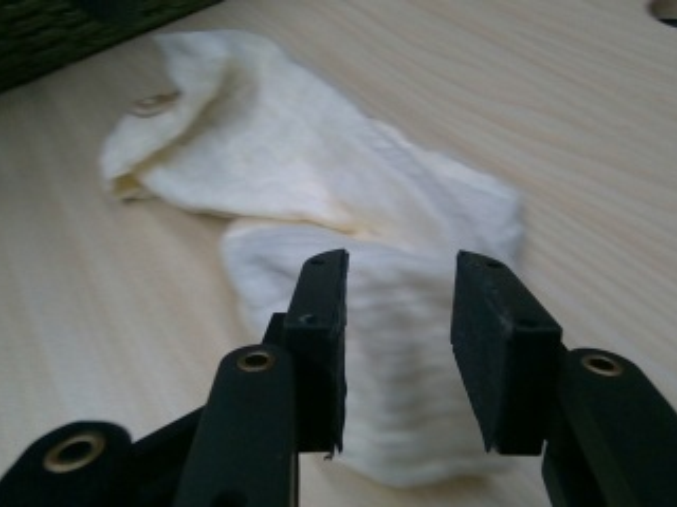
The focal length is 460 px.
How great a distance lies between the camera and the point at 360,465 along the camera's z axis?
0.15 meters

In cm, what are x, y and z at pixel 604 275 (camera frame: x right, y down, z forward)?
(10.8, 0.9, 18.3)

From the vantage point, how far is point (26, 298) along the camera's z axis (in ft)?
0.69

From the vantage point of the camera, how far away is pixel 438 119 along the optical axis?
247 millimetres

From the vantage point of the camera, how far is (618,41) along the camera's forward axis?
270 millimetres

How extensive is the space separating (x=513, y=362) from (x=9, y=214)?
266mm

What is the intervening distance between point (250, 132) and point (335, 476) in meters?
0.17

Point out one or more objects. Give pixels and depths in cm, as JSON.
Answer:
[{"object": "worktop", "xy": [595, 127], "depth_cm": 23.1}, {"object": "sock", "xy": [331, 199], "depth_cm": 21.4}]

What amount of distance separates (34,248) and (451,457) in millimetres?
213

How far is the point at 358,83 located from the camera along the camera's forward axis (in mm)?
272

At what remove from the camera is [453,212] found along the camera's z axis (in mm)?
200

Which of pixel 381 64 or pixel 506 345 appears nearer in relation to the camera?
pixel 506 345

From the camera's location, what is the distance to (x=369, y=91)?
267 millimetres

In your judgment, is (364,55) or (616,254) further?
(364,55)

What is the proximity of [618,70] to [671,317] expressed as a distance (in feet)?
0.52

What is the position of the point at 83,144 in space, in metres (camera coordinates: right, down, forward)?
(-0.147, -0.063, 0.270)

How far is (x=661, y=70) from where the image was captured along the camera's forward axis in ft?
0.82

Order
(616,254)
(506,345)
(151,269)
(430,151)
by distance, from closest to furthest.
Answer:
(506,345) < (616,254) < (151,269) < (430,151)
